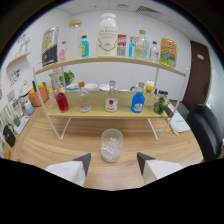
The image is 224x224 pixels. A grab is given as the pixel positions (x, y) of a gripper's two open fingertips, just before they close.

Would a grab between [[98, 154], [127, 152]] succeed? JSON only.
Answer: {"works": false, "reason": "slips"}

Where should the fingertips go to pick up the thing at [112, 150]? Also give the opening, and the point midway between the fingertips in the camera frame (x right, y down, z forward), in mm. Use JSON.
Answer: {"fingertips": [[97, 141], [125, 142]], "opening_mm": 83, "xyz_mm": [-2, 90, 251]}

